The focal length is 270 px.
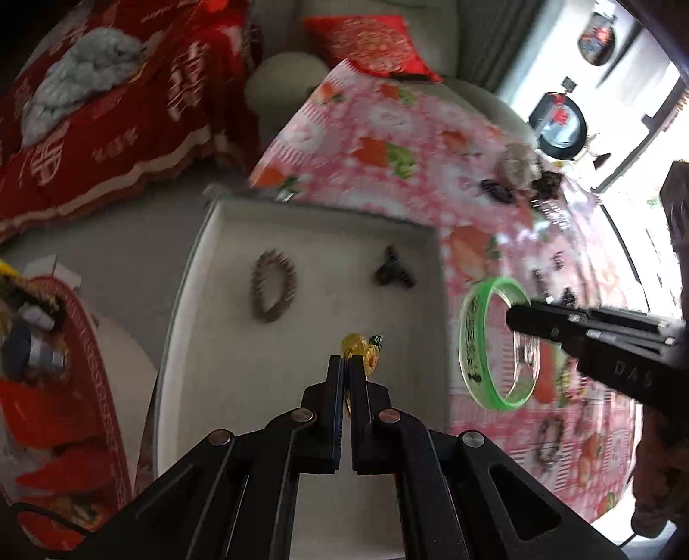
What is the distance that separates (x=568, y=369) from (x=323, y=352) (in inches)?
12.33

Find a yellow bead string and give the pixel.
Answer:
(366,351)

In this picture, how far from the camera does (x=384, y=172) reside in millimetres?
306

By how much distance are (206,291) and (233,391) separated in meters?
0.089

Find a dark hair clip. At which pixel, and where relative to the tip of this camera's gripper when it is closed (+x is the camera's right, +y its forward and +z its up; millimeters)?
(392, 272), offset (40, 99, 55)

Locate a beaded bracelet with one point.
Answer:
(274, 287)

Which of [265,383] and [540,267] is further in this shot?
[540,267]

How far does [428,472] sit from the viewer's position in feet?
0.163

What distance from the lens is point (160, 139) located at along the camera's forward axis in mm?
607

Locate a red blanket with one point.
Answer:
(108, 108)

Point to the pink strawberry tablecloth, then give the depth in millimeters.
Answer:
(388, 142), 336 millimeters

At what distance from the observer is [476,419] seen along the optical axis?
8.17 inches

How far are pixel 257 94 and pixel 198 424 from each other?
0.683 metres

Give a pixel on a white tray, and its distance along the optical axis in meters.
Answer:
(203, 328), 0.195 meters

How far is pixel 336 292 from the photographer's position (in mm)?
226

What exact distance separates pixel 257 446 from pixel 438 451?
0.168ft

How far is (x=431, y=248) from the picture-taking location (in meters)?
0.238

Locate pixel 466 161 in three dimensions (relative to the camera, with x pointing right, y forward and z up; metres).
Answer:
(0.192, 0.359, 0.214)

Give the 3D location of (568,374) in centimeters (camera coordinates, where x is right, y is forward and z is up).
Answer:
(28.6, 24.3, -10.4)

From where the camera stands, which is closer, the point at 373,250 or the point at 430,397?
the point at 430,397

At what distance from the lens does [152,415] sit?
0.146 metres

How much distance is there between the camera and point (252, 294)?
0.203 metres

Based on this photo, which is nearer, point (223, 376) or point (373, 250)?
point (223, 376)
